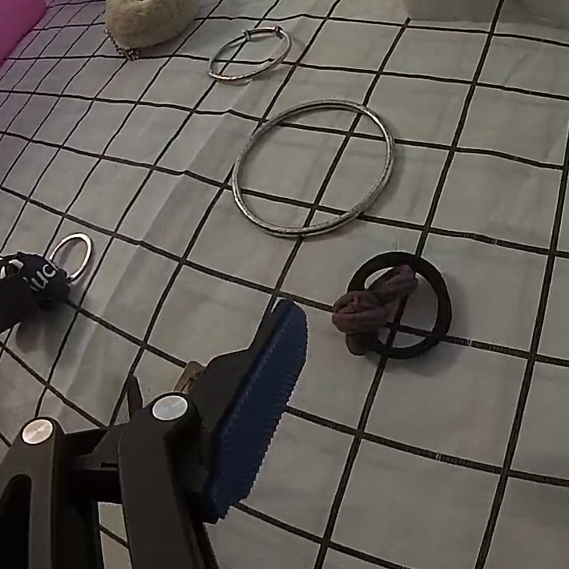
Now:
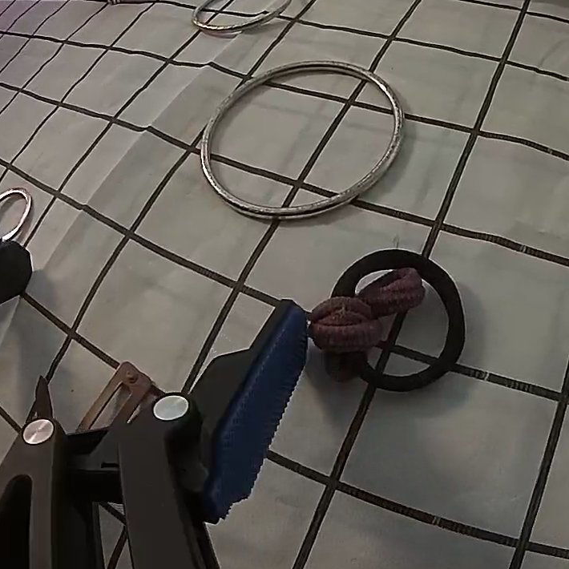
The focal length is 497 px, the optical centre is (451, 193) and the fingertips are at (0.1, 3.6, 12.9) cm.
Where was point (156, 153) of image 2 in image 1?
[195, 192]
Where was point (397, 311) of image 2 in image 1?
[399, 298]
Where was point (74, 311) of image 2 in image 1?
[143, 326]
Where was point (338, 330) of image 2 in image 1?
[354, 316]
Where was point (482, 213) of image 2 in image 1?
[460, 215]
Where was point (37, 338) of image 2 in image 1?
[113, 352]
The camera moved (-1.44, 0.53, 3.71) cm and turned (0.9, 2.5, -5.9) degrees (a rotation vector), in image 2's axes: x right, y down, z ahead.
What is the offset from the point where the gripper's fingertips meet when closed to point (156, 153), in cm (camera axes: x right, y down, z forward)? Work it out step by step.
In image 1: (195, 192)
Lens distortion: too large to triangulate
Depth ~ 15.7 cm
Right of the camera ~ -10.7 cm
Down from the camera ~ -1.4 cm
From the fingertips = (right, down, depth) - fingertips = (-10.7, -1.4, 15.7) - (0.1, 3.6, 12.9) = (-10.8, -5.0, 2.8) cm
Between the fingers? no
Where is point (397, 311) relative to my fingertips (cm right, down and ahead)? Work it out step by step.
In image 1: (399, 298)
Lens distortion: small
With the camera's turn undone = (399, 298) rotated by (-0.9, -2.5, 5.9) degrees = (366, 300)
Shift in x = 366 - 397 = -31 px
Pixels from centre = 366 - 451 = -85 px
Depth = (focal length * move right - pixels from centre * move ahead) / shift = (497 * (-1.44) - (-85) * 3.71) / (-31) = (-715.68 - (-315.35)) / (-31) = -400.33 / (-31) = 12.9 cm
Right of the camera = (x - centre x) * depth / focal length = (397 - 451) * 12.9 / 497 = -1.4 cm
Down from the camera = (y - centre y) * depth / focal length = (311 - 193) * 12.9 / 497 = 3.1 cm
From the fingertips = (right, down, depth) - fingertips = (-1.4, 3.1, 12.9) - (0.1, 3.6, 12.9) = (-1.5, -0.5, 0.0) cm
Between the fingers? yes
